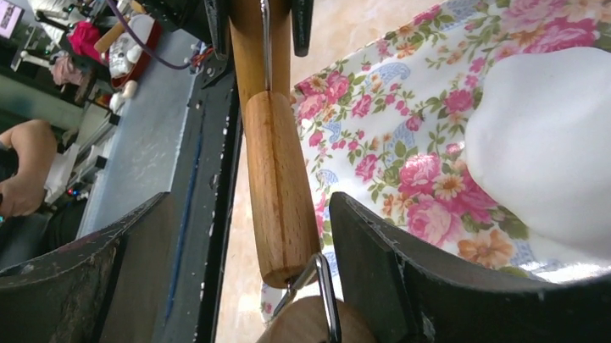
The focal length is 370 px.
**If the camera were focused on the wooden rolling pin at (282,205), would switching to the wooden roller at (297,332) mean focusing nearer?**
yes

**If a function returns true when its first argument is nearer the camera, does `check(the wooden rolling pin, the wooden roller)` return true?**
no

